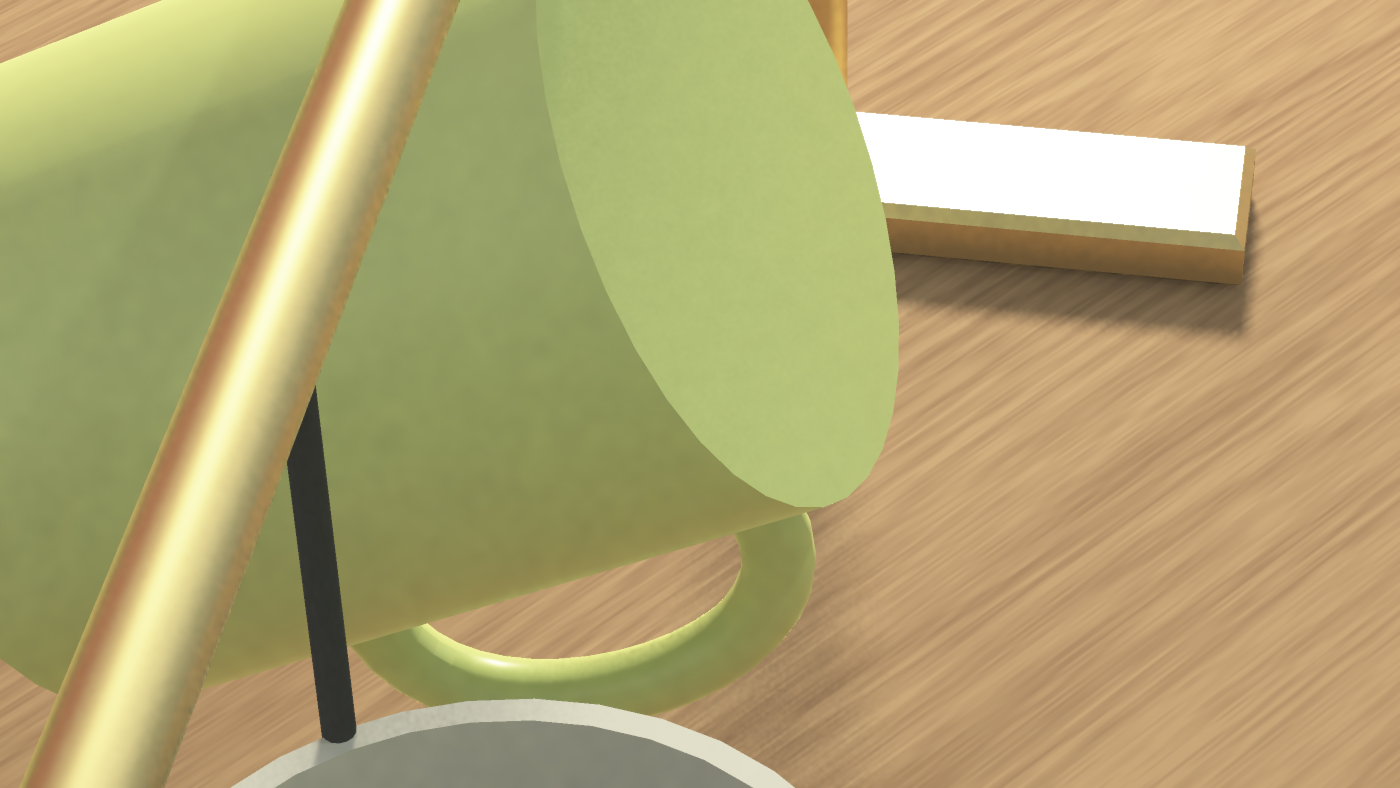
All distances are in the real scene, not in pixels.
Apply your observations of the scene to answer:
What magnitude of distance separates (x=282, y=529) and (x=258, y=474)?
139 millimetres

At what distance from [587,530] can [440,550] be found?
0.060 ft

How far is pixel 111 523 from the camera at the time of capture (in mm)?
477

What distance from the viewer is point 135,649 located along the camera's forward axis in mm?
315

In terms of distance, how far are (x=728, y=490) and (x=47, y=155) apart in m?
0.094

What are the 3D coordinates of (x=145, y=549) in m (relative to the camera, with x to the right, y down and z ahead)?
(-0.046, 0.013, 0.324)

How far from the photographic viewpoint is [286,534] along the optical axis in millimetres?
473

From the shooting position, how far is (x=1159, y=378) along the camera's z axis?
0.700m

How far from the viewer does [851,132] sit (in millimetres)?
515

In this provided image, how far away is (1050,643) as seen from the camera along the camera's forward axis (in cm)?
65.2

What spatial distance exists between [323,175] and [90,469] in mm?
124

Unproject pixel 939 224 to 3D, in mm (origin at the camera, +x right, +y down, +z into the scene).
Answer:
(44, -31, 719)

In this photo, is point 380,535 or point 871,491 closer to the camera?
point 380,535

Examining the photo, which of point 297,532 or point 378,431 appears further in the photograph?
point 378,431

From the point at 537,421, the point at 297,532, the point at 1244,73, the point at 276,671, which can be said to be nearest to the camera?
the point at 297,532

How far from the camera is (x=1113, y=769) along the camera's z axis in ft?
2.067

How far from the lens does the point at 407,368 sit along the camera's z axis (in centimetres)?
45.4

